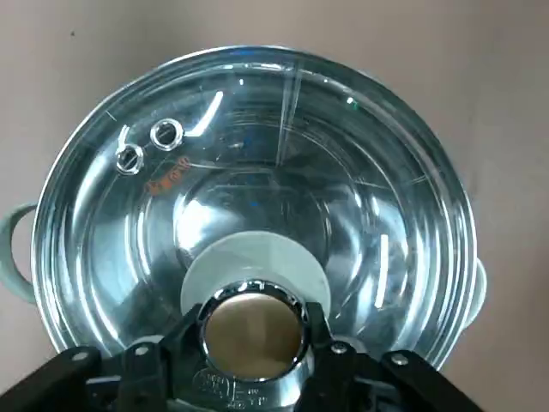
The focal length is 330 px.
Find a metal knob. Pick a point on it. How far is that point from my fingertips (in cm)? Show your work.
Where the fingertips would meet: pixel (258, 318), depth ≈ 15.6 cm
Metal knob: pixel (254, 330), depth ≈ 13.0 cm
Ahead = object depth - fingertip depth = 13.0 - 15.6 = -2.6 cm
Right of the fingertips ≈ 0.0 cm
Down from the fingertips ≈ -0.4 cm
Total distance = √(ahead² + right² + down²) = √((-2.6)² + 0.0² + (-0.4)²) = 2.6 cm
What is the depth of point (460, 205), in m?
0.20
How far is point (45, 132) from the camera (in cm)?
29.6
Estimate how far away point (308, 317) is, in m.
0.13
